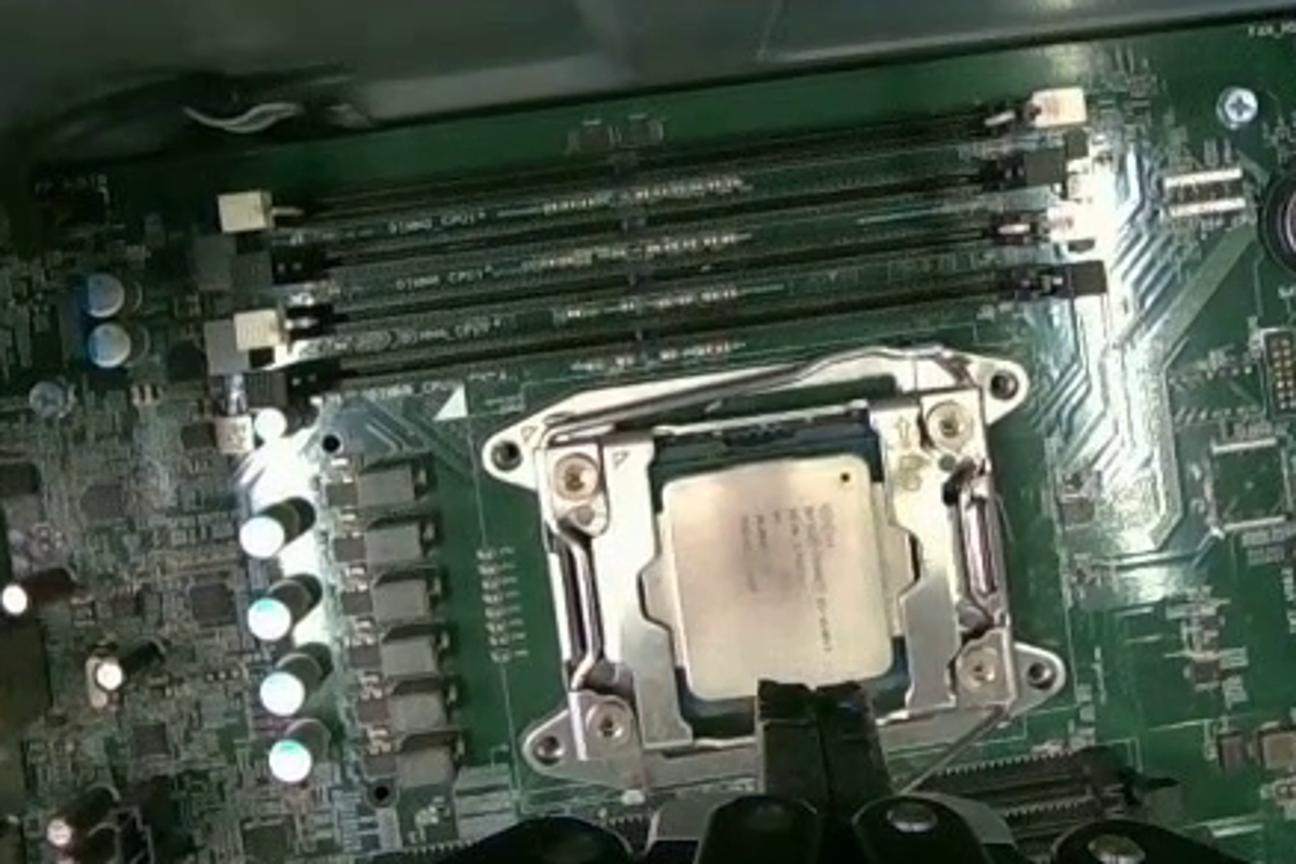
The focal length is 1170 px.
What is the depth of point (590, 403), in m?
0.219
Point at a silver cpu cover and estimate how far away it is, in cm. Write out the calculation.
Position in the image: (815, 563)
Endpoints: (555, 597), (1000, 537)
Apparent size = √((1000 − 555)² + (597 − 537)²) = 449 px
Physical size ≈ 8.3 cm
Depth = focal length × physical size ÷ apparent size = 1170 × 8.3 ÷ 449 = 21.6 cm
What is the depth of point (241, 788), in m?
0.217
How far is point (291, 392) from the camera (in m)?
0.208
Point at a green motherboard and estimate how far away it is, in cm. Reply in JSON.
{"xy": [1202, 229], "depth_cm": 22.4}
